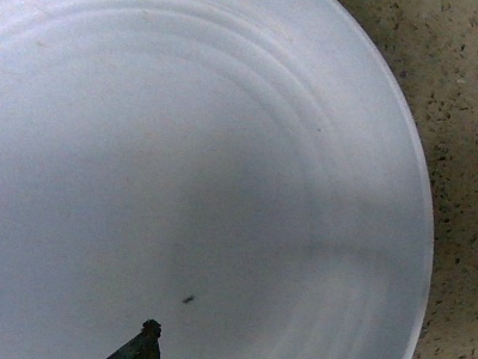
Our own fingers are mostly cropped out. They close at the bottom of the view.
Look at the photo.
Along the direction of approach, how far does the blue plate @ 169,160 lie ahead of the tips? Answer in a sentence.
The approach-axis offset between the TCP and the blue plate @ 169,160 is 0.087 metres.

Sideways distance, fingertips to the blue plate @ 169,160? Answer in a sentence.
Measured sideways from the fingers, the position of the blue plate @ 169,160 is 0.060 metres to the left.

